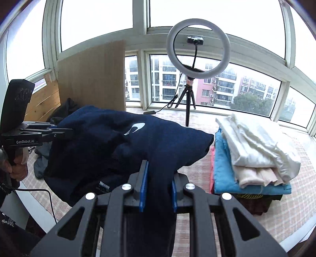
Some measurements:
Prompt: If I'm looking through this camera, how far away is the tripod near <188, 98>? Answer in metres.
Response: 0.54 metres from the camera.

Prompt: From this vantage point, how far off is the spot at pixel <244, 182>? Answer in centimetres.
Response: Close to 19 centimetres.

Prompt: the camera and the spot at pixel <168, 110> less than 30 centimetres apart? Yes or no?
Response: no

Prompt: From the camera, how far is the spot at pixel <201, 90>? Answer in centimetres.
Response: The depth is 64 centimetres.

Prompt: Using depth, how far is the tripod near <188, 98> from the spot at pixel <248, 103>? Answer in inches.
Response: Around 18 inches.

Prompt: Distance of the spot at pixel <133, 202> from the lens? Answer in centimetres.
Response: 7 centimetres, roughly.

